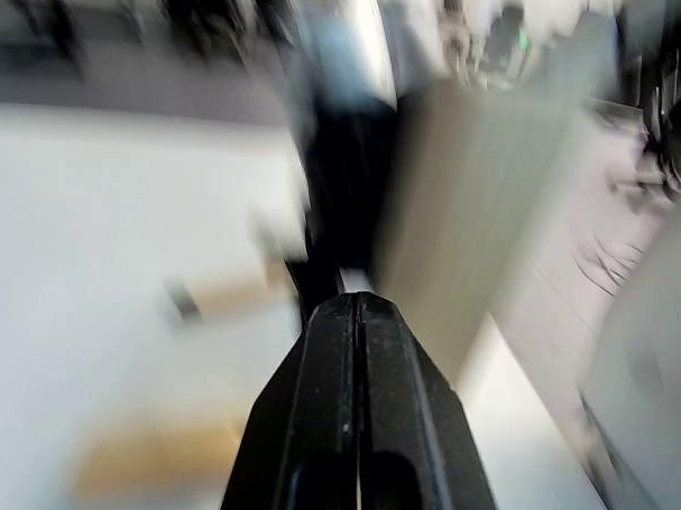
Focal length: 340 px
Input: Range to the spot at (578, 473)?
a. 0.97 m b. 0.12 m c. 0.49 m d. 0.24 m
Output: d. 0.24 m
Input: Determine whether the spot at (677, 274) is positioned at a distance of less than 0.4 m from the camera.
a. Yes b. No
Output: a. Yes
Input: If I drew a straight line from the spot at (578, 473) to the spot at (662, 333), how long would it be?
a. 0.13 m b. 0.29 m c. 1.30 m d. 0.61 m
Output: a. 0.13 m
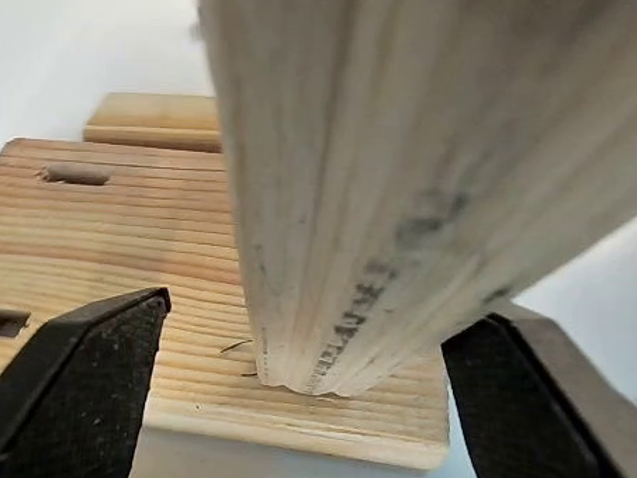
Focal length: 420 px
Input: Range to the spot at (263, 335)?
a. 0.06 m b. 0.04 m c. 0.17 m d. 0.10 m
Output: d. 0.10 m
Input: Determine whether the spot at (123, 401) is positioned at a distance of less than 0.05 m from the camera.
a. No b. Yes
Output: a. No
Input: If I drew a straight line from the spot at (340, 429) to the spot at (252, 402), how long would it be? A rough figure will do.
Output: 0.03 m.
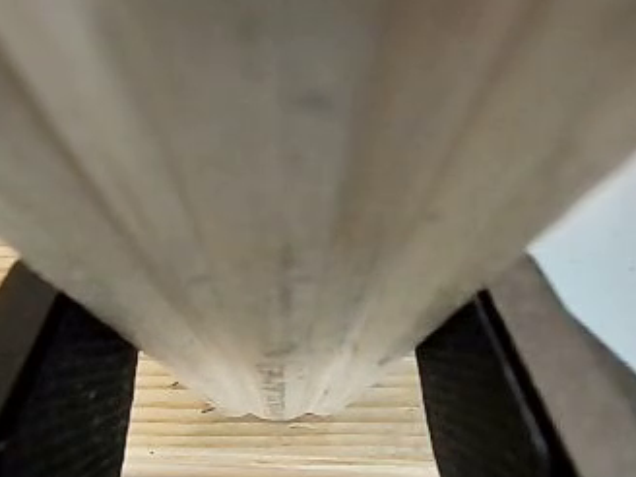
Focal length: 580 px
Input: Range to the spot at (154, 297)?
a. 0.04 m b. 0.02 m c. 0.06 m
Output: c. 0.06 m
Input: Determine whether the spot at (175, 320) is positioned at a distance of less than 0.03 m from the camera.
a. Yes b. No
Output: b. No
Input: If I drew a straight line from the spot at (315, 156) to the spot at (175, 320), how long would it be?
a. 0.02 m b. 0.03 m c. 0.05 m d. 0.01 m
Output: b. 0.03 m
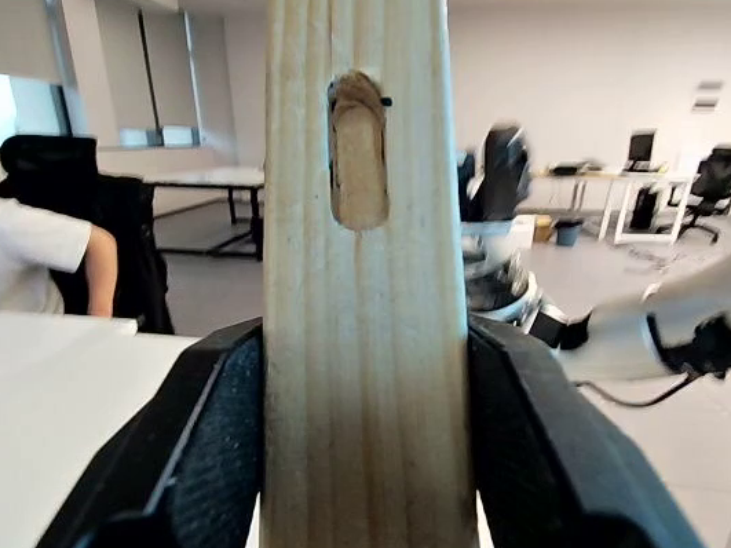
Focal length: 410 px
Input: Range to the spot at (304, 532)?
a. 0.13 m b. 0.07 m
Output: b. 0.07 m
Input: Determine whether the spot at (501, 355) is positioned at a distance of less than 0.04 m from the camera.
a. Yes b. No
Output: b. No
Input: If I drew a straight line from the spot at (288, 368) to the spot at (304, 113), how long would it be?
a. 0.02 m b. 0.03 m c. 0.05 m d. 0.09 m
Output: c. 0.05 m
